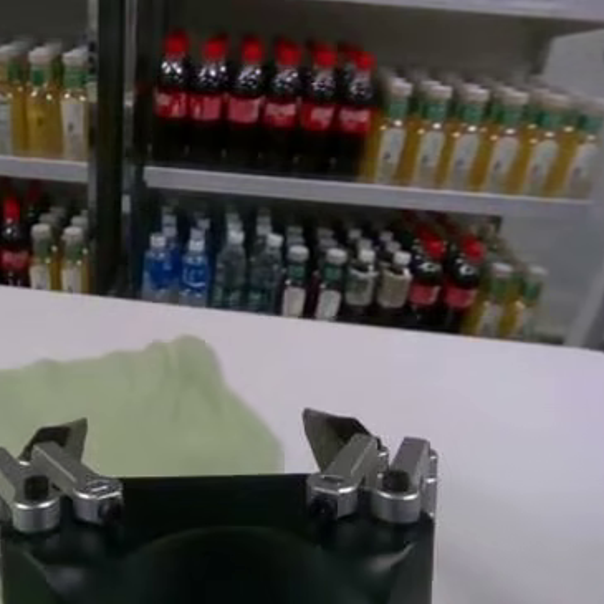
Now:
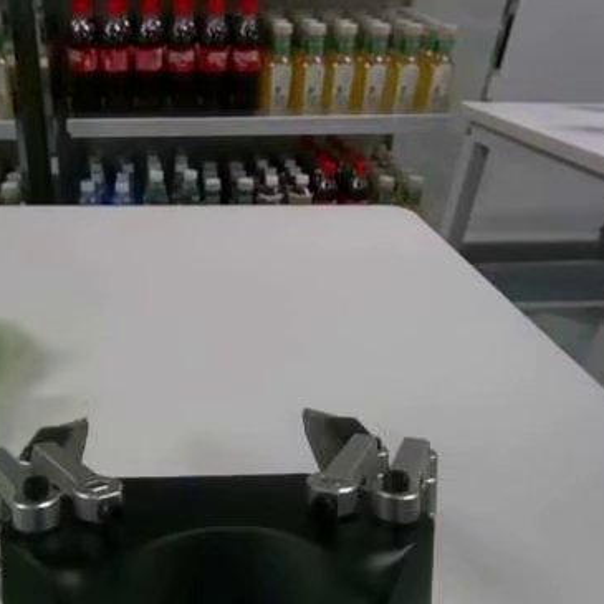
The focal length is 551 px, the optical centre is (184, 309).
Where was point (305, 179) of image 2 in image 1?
[405, 258]
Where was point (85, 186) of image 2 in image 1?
[155, 240]
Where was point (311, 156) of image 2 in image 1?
[411, 230]
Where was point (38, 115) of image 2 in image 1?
[114, 159]
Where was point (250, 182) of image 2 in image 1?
[341, 255]
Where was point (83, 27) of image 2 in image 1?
[175, 69]
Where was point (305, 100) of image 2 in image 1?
[416, 170]
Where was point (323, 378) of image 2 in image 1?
out of view
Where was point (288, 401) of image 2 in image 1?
out of view
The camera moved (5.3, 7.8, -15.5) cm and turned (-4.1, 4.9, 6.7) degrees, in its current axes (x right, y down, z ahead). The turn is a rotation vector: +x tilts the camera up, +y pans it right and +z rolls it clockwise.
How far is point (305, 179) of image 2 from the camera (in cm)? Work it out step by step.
Same point in image 1: (405, 258)
Lens distortion: small
With the camera's turn undone = (405, 258) rotated by (4.1, -4.9, -6.7) degrees = (345, 198)
Parallax in x = 345 - 305 = 40 px
Pixels from centre = 345 - 184 = 161 px
Depth = (focal length * move right - pixels from centre * move ahead) / parallax = (551 * 5.3 - 161 * (-15.5)) / 40 = (2920.3 - (-2495.5)) / 40 = 5415.8 / 40 = 135.4 cm
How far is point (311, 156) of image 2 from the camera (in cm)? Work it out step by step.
Same point in image 1: (411, 230)
Lens distortion: small
With the camera's turn undone = (411, 230) rotated by (4.1, -4.9, -6.7) degrees = (348, 169)
Parallax in x = 348 - 311 = 37 px
Pixels from centre = 348 - 184 = 164 px
Depth = (focal length * move right - pixels from centre * move ahead) / parallax = (551 * 5.3 - 164 * (-15.5)) / 37 = (2920.3 - (-2542)) / 37 = 5462.3 / 37 = 147.6 cm
